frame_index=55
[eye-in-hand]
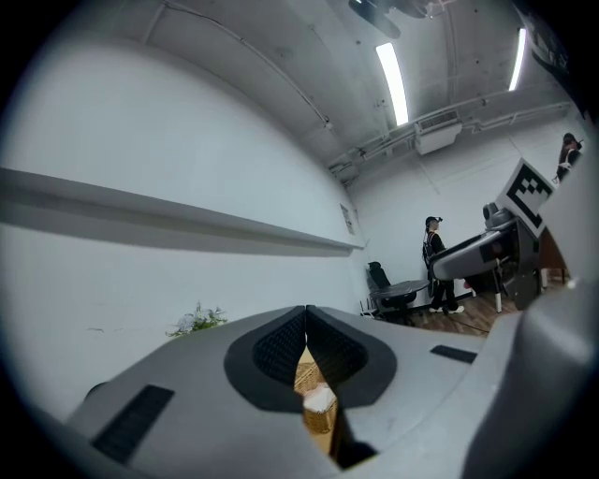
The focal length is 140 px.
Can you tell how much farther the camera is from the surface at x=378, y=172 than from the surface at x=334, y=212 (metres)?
0.82 m.
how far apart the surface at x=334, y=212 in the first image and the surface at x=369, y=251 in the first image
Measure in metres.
1.40 m.
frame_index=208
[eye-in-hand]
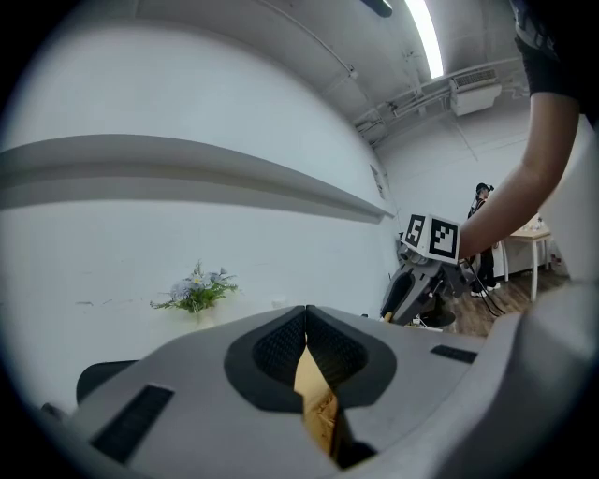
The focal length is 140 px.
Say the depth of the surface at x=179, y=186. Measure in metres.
0.43 m.
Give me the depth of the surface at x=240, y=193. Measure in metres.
0.61 m.
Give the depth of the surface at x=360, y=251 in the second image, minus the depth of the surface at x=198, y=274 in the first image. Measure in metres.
0.75 m.
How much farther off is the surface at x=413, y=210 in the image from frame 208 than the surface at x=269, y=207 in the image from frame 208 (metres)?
1.43 m.
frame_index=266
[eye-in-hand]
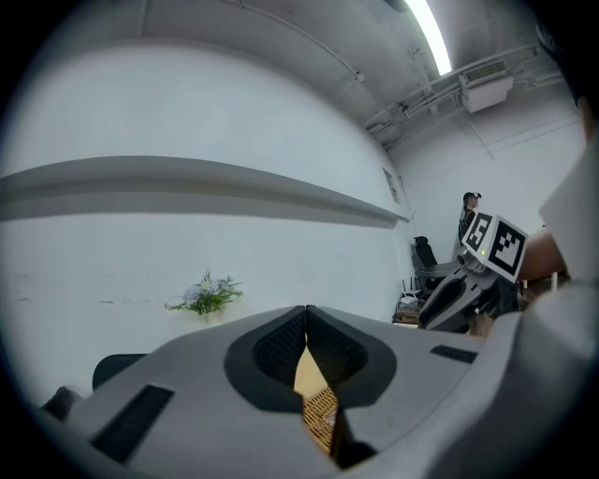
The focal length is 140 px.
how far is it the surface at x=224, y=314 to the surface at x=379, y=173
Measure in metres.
2.05 m.
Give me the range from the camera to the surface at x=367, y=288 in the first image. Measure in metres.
2.37 m.
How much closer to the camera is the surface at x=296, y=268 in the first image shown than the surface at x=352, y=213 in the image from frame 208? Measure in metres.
0.20 m.
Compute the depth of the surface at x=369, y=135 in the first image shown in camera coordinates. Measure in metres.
2.09 m.
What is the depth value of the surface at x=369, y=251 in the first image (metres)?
2.76 m.
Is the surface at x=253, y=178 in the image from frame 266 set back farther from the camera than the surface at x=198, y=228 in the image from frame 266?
Yes.
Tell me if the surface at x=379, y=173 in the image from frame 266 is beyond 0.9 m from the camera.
Yes.
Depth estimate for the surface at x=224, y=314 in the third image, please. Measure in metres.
0.50 m.
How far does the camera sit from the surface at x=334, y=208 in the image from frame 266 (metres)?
1.08 m.
